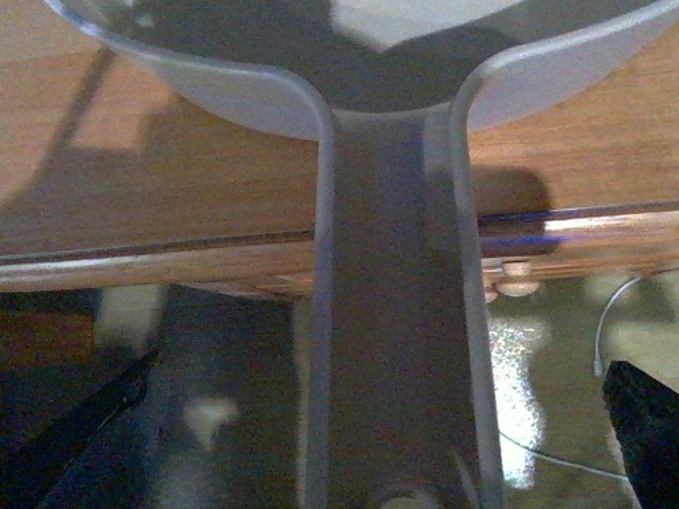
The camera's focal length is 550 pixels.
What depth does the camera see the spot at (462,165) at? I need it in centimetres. Somewhere near 9.9cm.
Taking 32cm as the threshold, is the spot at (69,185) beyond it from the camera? no
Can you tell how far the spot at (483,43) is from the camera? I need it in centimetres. Its depth is about 17.7cm.
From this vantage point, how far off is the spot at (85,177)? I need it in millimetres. Roughly 187mm from the viewpoint.
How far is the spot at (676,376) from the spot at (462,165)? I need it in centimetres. Around 62.3cm.
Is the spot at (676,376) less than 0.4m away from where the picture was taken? no
